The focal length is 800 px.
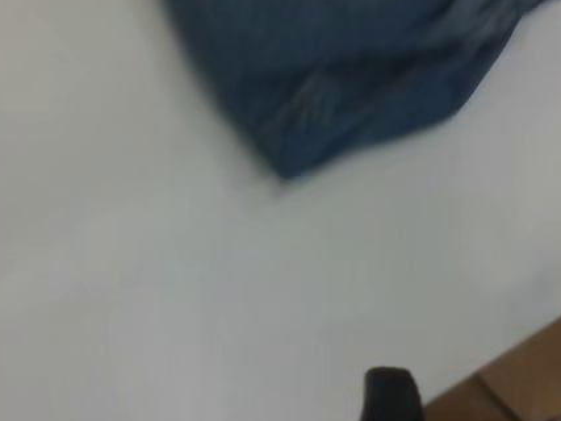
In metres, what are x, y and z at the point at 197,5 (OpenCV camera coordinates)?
(-0.051, -0.127, 0.512)

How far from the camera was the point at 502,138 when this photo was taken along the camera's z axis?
0.553 meters

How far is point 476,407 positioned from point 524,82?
0.231 metres

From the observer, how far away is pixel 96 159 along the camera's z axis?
509 mm

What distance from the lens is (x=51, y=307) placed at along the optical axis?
1.566ft

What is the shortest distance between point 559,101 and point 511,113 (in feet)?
0.122

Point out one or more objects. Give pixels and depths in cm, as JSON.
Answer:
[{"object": "pants", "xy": [340, 30], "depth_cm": 49.9}]

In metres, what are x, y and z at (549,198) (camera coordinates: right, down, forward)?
(0.183, -0.009, 0.545)

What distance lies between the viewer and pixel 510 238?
53.3 cm

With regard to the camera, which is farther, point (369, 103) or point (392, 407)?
point (369, 103)

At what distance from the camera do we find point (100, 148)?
1.678 ft

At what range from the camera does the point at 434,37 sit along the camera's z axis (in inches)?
19.54

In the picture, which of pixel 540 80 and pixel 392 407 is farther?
pixel 540 80

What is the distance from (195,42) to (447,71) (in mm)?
163

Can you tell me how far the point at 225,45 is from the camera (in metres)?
0.501

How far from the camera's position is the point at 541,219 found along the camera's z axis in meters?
0.540

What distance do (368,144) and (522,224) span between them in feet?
0.389

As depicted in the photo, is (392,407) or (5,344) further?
(5,344)
